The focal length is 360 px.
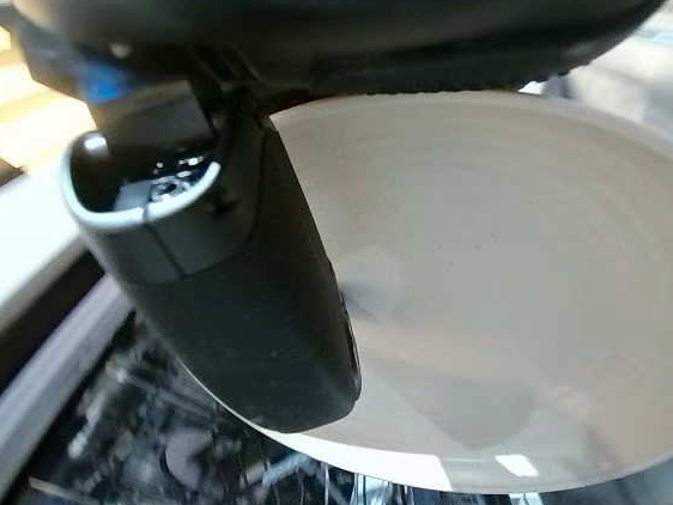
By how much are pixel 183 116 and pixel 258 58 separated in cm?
1.3

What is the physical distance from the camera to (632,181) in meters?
0.077

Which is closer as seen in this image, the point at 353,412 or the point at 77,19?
the point at 77,19

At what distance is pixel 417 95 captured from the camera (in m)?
0.067

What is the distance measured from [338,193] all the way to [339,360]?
0.044 m

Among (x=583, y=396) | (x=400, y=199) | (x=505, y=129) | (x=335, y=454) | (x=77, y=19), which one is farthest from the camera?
(x=335, y=454)

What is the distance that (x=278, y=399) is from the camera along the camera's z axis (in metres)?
0.082

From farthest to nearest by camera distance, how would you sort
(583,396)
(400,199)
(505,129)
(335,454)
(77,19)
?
(335,454)
(583,396)
(400,199)
(505,129)
(77,19)

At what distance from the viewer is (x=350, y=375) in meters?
0.091

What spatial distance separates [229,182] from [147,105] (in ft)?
0.044

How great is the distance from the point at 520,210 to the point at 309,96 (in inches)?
2.65

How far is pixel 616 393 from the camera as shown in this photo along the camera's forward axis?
0.423 ft

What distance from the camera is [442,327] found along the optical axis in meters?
0.142

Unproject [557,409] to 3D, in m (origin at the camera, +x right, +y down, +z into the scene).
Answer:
(0.092, 0.066, 0.147)

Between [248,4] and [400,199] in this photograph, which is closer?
[248,4]

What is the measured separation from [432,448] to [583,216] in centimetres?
13.7

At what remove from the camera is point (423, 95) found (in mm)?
66

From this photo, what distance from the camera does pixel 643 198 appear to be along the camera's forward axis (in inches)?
3.16

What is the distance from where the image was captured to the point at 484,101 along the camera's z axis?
0.069m

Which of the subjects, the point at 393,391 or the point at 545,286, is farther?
the point at 393,391

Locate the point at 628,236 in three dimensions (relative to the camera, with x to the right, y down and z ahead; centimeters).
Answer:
(7.7, -0.4, 9.4)

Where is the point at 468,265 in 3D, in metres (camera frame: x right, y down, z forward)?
(0.044, 0.004, 0.119)
